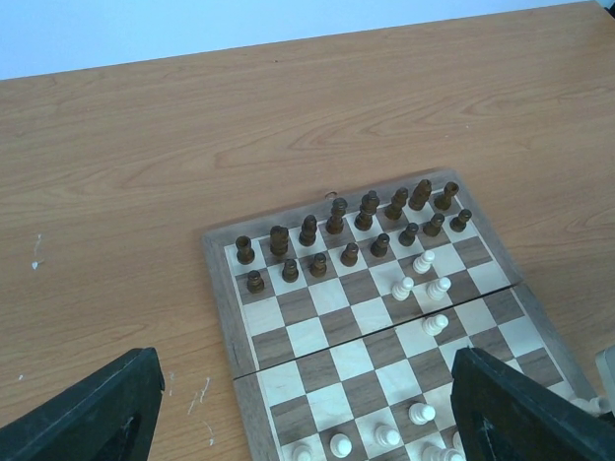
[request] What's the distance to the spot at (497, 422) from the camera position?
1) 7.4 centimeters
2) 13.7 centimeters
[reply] 1) 7.4 centimeters
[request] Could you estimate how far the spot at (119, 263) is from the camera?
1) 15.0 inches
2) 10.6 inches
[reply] 1) 15.0 inches
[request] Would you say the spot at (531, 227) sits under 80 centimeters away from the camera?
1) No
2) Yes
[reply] 2) Yes
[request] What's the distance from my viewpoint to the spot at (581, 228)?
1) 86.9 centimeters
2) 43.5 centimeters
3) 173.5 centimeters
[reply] 2) 43.5 centimeters
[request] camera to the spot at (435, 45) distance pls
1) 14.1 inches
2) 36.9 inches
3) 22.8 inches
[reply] 3) 22.8 inches
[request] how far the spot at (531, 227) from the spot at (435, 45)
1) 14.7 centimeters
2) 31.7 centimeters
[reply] 2) 31.7 centimeters
